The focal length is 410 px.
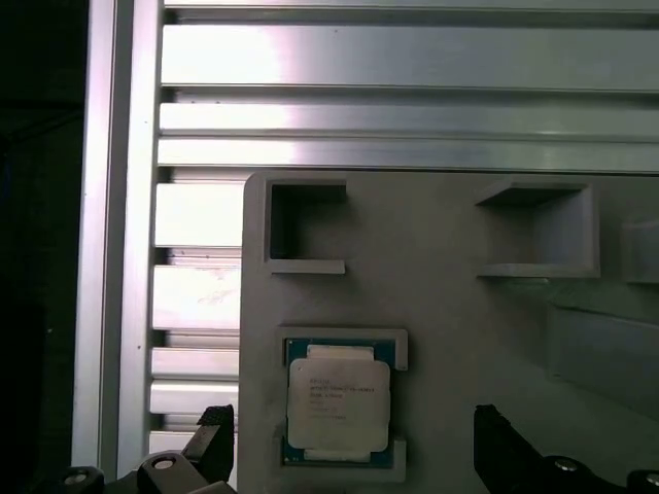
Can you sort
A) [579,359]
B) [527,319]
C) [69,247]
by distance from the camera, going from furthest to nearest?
1. [69,247]
2. [527,319]
3. [579,359]

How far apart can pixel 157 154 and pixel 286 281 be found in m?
0.09

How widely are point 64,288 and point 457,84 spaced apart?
113.9cm

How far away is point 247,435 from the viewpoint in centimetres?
18.6

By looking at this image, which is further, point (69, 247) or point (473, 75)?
point (69, 247)

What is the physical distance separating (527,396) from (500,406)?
1.3 cm

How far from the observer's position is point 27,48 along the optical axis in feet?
3.50

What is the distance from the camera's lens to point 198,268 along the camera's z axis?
0.20m

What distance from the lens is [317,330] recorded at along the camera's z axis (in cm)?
17.7

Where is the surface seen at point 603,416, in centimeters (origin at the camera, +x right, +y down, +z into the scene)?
(12.7, 7.6, 18.5)

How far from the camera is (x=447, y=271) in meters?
0.19

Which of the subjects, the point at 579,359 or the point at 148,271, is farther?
the point at 148,271

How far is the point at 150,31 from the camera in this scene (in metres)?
0.20

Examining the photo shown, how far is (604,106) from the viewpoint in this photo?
0.20 m

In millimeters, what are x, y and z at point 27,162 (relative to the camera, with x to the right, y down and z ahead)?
(-788, -234, 1061)

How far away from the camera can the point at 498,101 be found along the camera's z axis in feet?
0.65

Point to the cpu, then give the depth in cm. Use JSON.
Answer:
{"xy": [339, 404], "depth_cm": 17.1}

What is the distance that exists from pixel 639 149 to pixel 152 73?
0.791 ft
